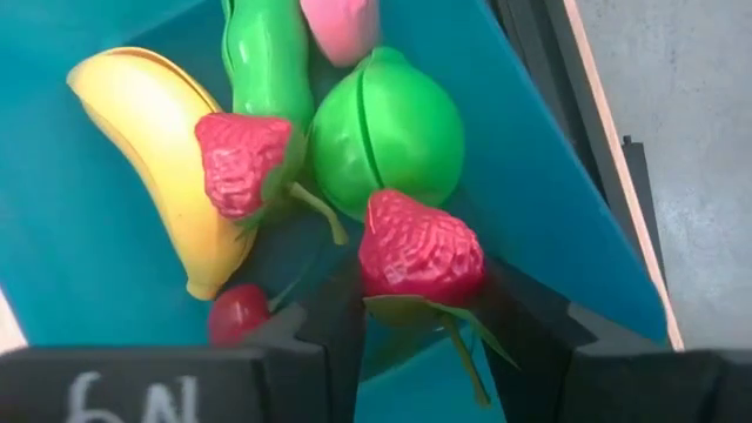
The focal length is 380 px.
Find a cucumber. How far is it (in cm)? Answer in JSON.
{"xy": [268, 59], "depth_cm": 11.8}
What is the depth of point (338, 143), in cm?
10.1
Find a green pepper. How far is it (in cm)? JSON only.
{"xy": [388, 131], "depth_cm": 9.7}
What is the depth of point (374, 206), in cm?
9.0
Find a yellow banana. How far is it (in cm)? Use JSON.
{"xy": [142, 154], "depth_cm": 11.3}
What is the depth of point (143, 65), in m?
0.119
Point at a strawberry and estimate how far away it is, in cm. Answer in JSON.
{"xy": [241, 159], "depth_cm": 9.9}
